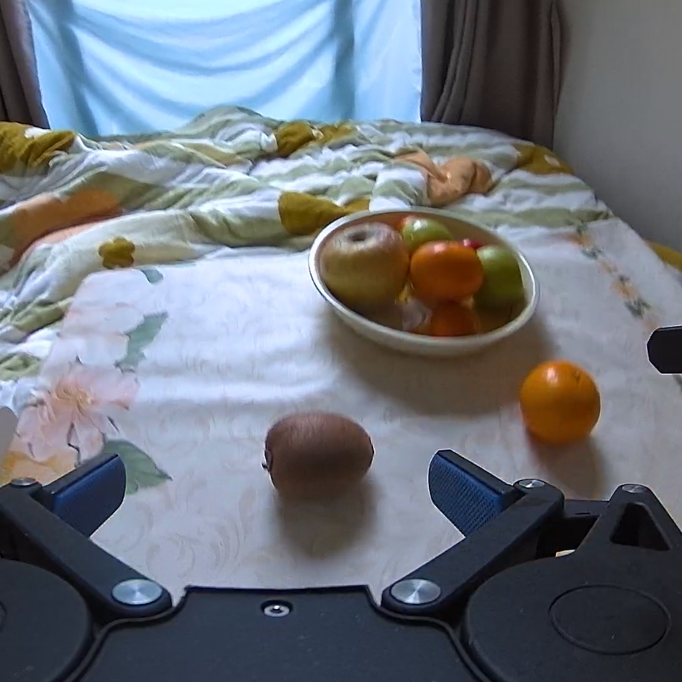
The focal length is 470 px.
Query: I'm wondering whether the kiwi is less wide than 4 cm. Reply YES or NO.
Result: NO
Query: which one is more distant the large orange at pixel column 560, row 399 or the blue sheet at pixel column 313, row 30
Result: the blue sheet
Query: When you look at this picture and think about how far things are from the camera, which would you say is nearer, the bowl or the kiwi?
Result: the kiwi
